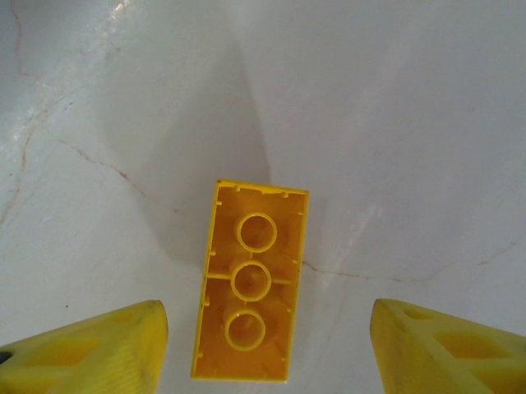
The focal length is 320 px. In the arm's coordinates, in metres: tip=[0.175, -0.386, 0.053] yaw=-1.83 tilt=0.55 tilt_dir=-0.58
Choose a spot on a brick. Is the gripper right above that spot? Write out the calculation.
Brick: pixel (251, 292)
Going straight down, the gripper lands at: (261, 305)
Gap right in the picture ≈ -0.003 m
Gap up in the picture ≈ 0.003 m
Picture right, in the arm's axes = (cos(yaw), sin(yaw)) = (cos(-1.83), sin(-1.83)) = (-0.256, -0.967)
Picture up, in the arm's axes = (-sin(yaw), cos(yaw)) = (0.967, -0.256)
Move = gap right * picture right + gap up * picture up = -0.003 * (-0.256, -0.967) + 0.003 * (0.967, -0.256) = (0.004, 0.002) m
Target = tip + move = (0.175, -0.386) + (0.004, 0.002) = (0.179, -0.384) m
Distance to move = sqrt(0.004^2 + 0.002^2) = 0.004 m
Lined up (within 0.02 m)? 0.004 < 0.02, so yes
